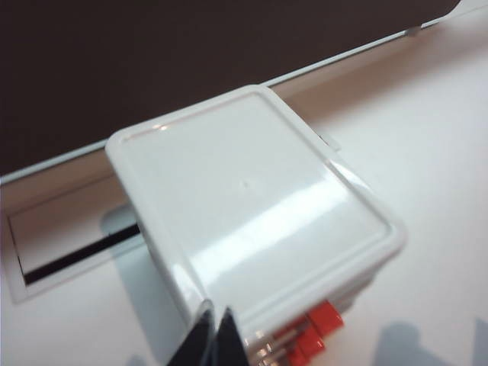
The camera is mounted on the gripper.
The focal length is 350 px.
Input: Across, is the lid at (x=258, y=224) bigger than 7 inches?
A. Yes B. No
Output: B
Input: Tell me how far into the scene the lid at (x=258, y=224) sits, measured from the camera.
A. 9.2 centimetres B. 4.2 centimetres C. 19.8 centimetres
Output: C
